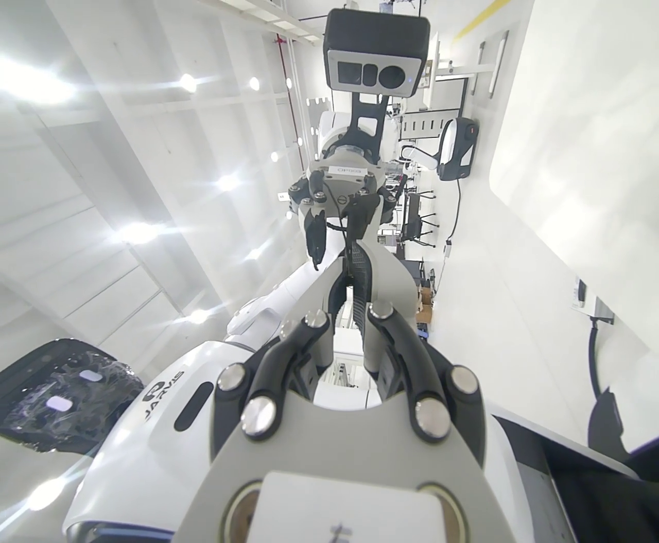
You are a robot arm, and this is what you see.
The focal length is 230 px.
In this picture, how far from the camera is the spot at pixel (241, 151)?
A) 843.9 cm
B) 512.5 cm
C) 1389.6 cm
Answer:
B
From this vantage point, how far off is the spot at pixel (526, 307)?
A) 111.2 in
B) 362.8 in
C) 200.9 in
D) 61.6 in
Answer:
D
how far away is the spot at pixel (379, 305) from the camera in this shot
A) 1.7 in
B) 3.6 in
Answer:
B
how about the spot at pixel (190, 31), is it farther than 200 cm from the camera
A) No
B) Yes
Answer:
B
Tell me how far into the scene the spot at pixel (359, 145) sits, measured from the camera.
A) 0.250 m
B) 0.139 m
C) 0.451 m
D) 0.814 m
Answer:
A
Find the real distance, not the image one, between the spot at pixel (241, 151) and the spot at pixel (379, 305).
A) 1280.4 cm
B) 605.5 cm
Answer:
B
